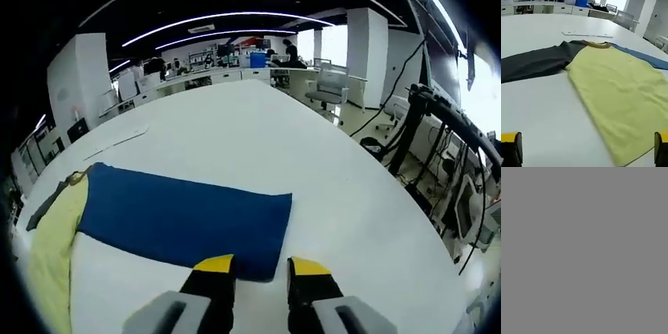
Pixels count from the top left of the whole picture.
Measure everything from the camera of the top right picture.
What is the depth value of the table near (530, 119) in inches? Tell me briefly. Roughly 6.9 inches from the viewpoint.
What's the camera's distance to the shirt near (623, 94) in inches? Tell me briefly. Estimated at 10.6 inches.
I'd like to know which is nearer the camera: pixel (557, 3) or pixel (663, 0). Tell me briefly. The nearer one is pixel (557, 3).
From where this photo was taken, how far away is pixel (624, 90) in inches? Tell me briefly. Estimated at 11.0 inches.
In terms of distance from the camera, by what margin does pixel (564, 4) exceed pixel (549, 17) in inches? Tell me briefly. About 58.6 inches further away.
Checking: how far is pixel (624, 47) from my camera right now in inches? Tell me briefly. 22.0 inches.
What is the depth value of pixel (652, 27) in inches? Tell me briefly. 161.9 inches, roughly.
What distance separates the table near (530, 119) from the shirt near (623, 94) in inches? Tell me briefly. Somewhere around 8.1 inches.
